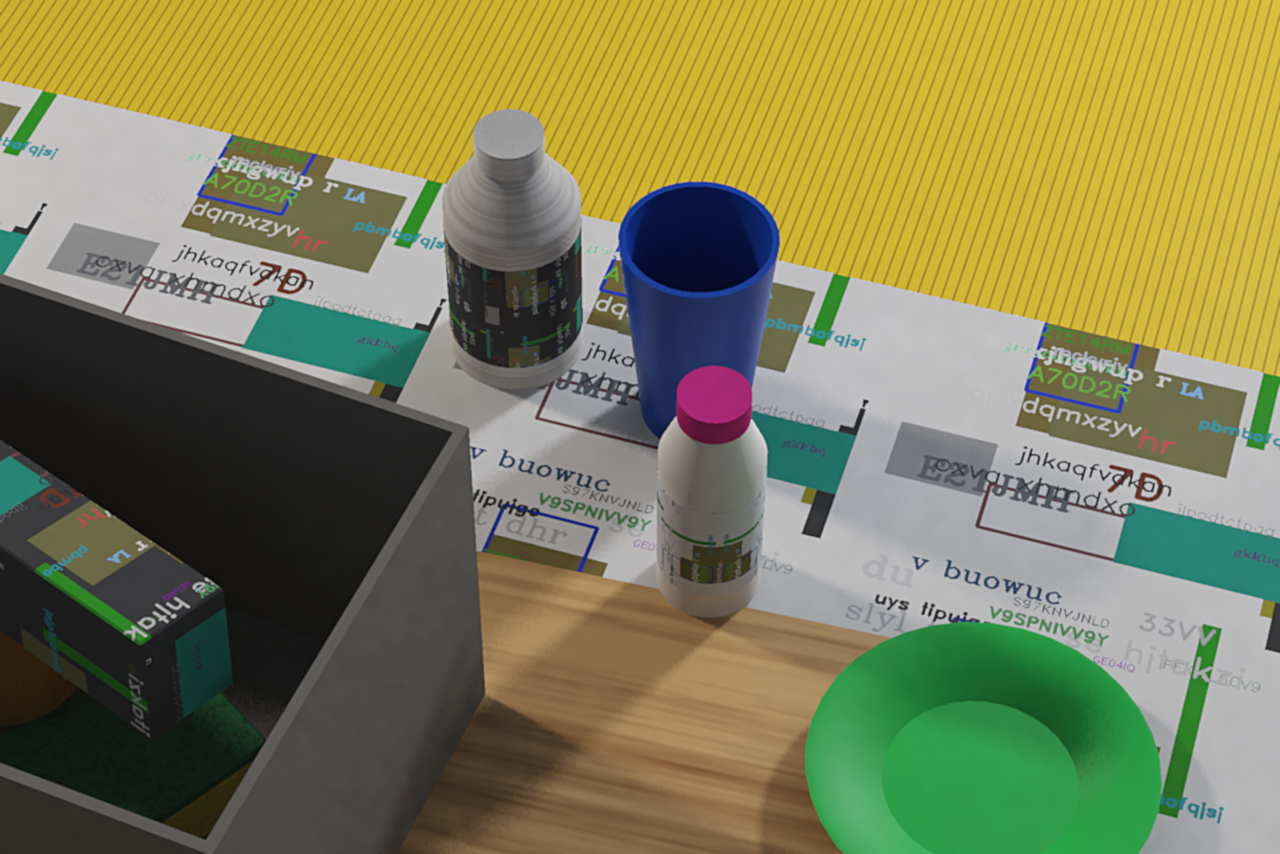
Depth reading at the plate at pixel 981,749? Tell me briefly.
=> The plate at pixel 981,749 sits about 1.20 meters away.
What depth does the camera see the bottle at pixel 513,257 at? Tell me briefly.
=> The bottle at pixel 513,257 sits about 1.26 meters away.
which of point 1030,80 and point 1062,710 does the camera see from farther away
Tell me briefly.
=> Point 1030,80 is the farther one.
Guess how far the cup at pixel 694,258 is from the lens. Tell me briefly.
=> Approximately 1.29 meters.
Depth of point 1121,752 from the viewer? Tell me briefly.
=> 1.19 meters from the camera.
Along the viewing direction, how far away is point 34,597? Tell me briefly.
=> Maybe 1.07 meters.
Work out how far point 224,620 is from the camera's viewpoint. Tell me briefly.
=> Approximately 1.06 meters.
